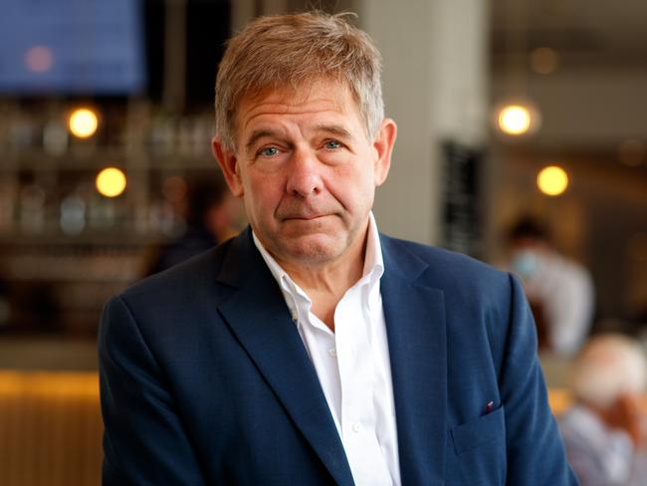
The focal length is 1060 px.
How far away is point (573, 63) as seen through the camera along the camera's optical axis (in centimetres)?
1053

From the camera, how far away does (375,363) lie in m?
1.47

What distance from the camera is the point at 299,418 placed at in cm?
139

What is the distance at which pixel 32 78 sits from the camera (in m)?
6.60

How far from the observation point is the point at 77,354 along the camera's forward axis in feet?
17.7

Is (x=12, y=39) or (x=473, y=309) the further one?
(x=12, y=39)

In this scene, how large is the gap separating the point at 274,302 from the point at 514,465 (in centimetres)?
41

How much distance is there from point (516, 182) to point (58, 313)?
21.3 ft

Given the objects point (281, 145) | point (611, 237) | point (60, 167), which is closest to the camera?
point (281, 145)

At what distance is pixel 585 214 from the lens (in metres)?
13.2

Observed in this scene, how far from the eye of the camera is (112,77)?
21.5 ft

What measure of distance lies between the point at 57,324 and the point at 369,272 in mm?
5681

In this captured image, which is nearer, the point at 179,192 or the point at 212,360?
the point at 212,360

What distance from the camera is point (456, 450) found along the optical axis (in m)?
1.44

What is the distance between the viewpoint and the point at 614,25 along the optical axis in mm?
8945

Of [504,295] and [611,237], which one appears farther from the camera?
[611,237]

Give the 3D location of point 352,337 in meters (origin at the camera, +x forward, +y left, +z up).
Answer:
(1.48, -0.04, -0.13)

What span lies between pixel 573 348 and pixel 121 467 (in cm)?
535

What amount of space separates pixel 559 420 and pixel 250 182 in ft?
7.07

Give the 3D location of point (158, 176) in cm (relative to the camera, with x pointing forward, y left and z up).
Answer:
(682, 106, 42)

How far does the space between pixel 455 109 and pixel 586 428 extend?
2903mm

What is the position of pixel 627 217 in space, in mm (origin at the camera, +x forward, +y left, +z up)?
(13906, -3978, 332)

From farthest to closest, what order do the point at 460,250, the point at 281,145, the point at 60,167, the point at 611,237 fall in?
the point at 611,237, the point at 60,167, the point at 460,250, the point at 281,145
